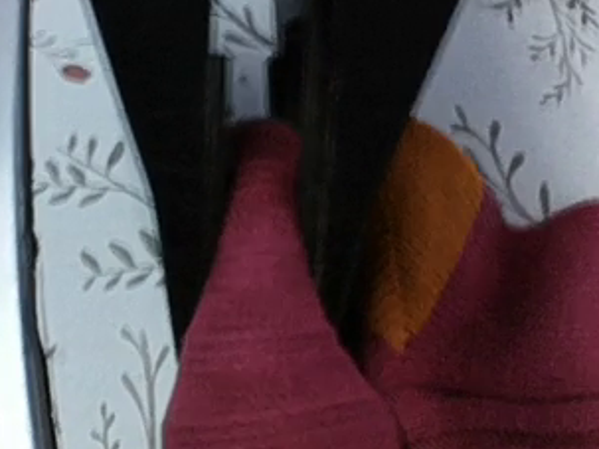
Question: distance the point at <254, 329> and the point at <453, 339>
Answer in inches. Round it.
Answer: About 2 in

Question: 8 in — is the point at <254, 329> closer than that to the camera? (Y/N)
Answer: Y

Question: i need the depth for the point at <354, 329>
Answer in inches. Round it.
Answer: About 5 in

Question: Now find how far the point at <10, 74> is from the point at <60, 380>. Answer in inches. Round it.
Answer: About 3 in

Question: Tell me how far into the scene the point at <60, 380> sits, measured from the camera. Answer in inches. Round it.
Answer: About 5 in

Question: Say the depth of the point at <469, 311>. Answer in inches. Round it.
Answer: About 5 in

